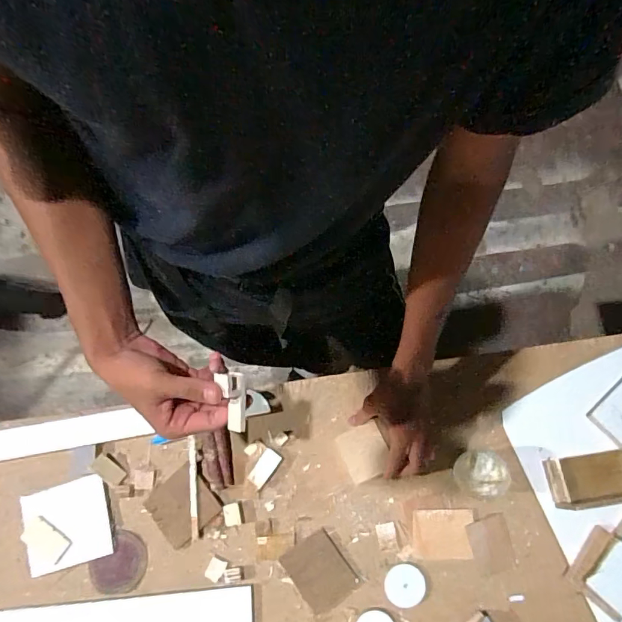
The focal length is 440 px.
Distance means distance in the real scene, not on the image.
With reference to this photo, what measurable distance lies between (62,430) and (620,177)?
1.802 m

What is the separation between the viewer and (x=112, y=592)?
58.6 cm

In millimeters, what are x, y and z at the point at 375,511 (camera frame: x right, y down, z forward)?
(96, 294, 611)

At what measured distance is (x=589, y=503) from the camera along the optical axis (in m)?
0.555

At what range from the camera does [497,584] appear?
1.849 feet

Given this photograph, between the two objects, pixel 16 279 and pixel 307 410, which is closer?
pixel 307 410

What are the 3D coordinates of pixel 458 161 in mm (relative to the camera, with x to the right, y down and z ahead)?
(148, -144, 447)

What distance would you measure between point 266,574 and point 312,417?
0.747 ft

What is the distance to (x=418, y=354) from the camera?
568 millimetres

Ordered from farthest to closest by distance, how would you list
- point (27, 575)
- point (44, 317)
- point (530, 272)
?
point (44, 317) > point (530, 272) > point (27, 575)

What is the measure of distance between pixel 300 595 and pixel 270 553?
7.1cm

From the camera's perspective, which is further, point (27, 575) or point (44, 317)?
point (44, 317)

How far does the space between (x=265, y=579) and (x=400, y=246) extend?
49.3 cm

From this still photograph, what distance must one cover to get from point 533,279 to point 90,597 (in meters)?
1.410

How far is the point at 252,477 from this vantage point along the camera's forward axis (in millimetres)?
620

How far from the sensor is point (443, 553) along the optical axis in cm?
57.8

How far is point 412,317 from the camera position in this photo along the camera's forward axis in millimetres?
555

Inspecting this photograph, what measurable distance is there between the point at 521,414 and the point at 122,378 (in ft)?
1.759

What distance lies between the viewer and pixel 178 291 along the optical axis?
1.823ft

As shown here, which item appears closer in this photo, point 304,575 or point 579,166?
point 304,575

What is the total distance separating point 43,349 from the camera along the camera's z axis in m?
1.556

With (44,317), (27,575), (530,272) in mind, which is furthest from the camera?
(44,317)

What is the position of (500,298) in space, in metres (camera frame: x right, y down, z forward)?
(0.656, -0.034, 1.481)
